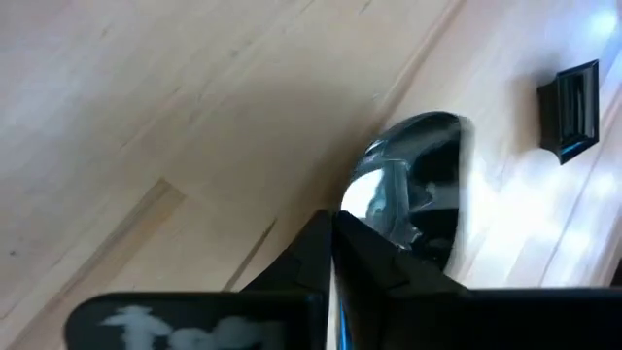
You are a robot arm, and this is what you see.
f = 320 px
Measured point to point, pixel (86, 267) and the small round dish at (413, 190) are 129 mm apart.
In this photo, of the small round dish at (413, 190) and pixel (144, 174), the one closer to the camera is pixel (144, 174).
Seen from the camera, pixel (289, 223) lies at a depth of 130 mm.
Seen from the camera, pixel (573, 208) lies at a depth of 270 mm.
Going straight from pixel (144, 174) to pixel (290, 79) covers 63 mm.
